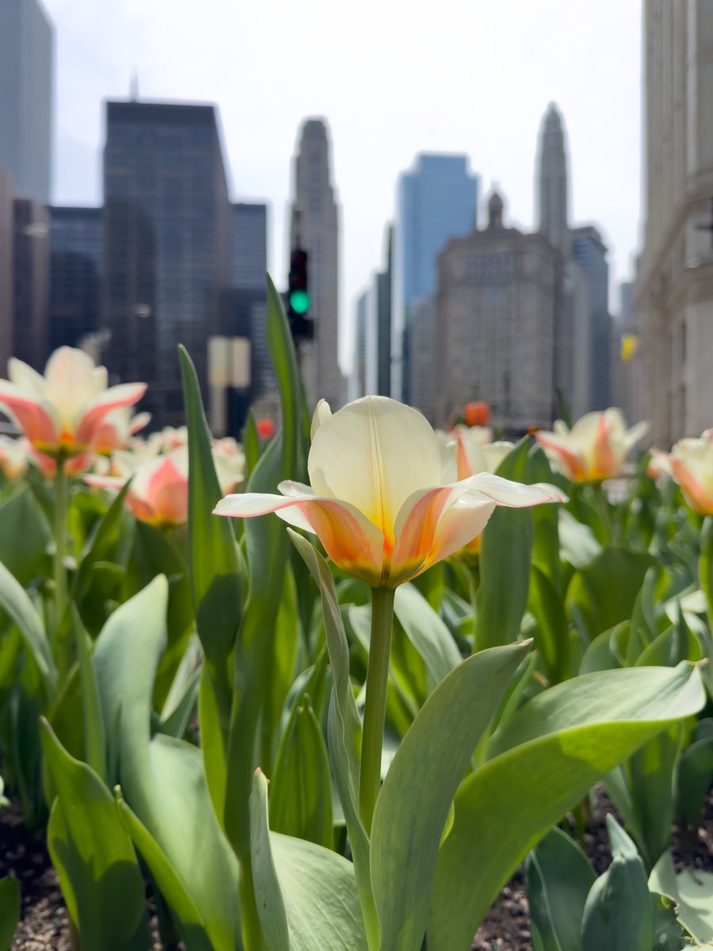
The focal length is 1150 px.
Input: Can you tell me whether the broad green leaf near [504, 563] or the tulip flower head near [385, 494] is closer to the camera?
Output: The tulip flower head
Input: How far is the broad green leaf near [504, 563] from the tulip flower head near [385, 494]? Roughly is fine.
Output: 146 mm
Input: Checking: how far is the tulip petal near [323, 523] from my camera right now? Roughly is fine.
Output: 352 mm
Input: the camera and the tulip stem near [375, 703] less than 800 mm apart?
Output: Yes
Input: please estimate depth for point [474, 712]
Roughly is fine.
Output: 344 mm
